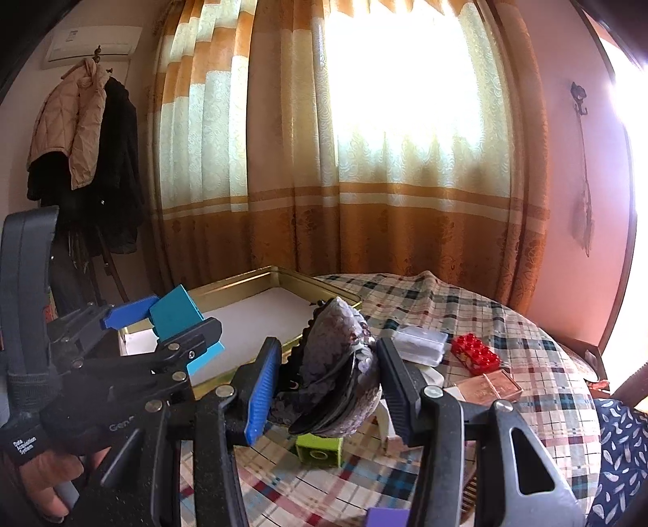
the point at 324,350/the point at 452,218 closer to camera - the point at 324,350
the dark shell at 336,365 depth from viewpoint - 3.9 inches
lens-to-desk at 506,324 distance - 11.5 inches
